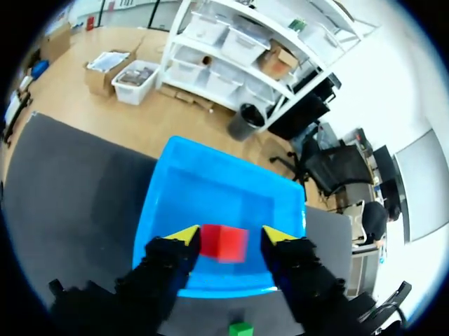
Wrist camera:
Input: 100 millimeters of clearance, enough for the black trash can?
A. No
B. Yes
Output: A
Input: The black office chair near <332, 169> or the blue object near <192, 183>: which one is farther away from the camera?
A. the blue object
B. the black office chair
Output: B
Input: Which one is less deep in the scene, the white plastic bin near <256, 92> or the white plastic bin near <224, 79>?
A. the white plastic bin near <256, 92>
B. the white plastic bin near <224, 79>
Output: B
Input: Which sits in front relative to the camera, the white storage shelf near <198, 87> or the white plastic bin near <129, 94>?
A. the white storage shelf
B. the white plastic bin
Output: B
